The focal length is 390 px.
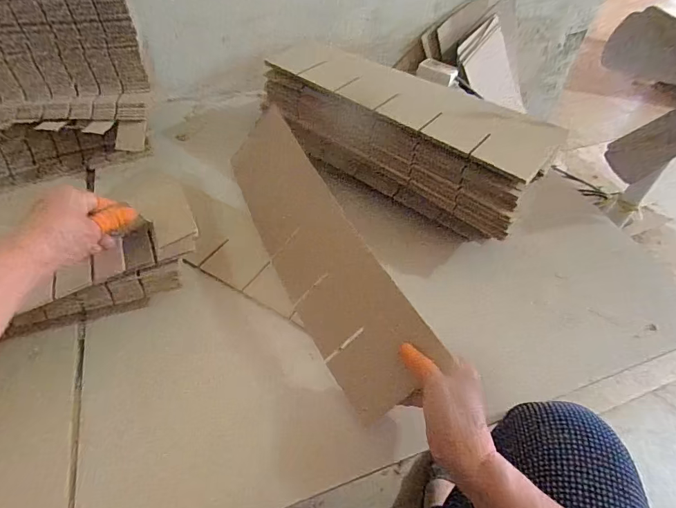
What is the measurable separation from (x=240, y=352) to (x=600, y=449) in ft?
1.276

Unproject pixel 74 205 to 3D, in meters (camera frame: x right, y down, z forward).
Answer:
(-0.233, -0.043, 0.342)

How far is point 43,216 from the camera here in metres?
0.318

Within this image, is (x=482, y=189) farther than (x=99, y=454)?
Yes

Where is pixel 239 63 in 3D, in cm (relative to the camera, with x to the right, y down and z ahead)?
(-20.7, -40.1, 81.6)

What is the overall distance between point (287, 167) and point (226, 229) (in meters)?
0.149

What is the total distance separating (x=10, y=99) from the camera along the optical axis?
601mm

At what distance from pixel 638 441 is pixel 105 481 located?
1.017 meters

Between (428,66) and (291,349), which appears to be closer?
(291,349)

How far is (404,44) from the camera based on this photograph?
89.9 cm

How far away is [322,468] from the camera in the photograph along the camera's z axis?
393 millimetres

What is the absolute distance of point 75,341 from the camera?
1.516 ft

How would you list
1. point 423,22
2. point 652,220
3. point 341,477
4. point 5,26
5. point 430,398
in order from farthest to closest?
1. point 652,220
2. point 423,22
3. point 5,26
4. point 341,477
5. point 430,398

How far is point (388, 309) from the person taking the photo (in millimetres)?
396

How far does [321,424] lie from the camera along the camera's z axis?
418mm

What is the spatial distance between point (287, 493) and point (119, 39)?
2.196 feet

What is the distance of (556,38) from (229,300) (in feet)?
3.604

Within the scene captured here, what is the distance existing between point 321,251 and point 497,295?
268 mm

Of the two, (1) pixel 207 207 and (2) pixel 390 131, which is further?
(1) pixel 207 207

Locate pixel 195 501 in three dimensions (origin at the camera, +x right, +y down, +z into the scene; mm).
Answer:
(-138, 239, 374)

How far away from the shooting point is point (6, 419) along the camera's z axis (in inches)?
15.71

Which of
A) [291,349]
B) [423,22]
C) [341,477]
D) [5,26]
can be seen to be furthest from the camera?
[423,22]

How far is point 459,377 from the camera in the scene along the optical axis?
342 millimetres
